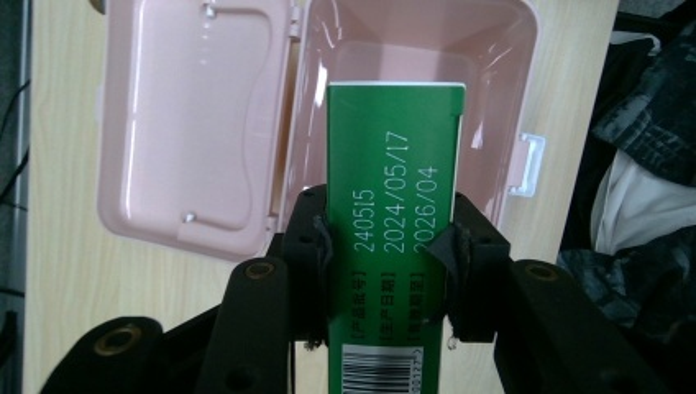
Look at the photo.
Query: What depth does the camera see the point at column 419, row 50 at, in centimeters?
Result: Depth: 35.9 centimeters.
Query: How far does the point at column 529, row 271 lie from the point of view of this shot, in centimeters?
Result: It's 7.4 centimeters away.
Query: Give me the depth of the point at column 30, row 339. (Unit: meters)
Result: Its depth is about 0.437 meters.
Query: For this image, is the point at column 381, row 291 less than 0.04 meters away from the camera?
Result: No.
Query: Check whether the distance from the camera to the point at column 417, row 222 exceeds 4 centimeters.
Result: Yes.
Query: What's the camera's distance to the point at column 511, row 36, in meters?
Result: Maybe 0.275 meters.
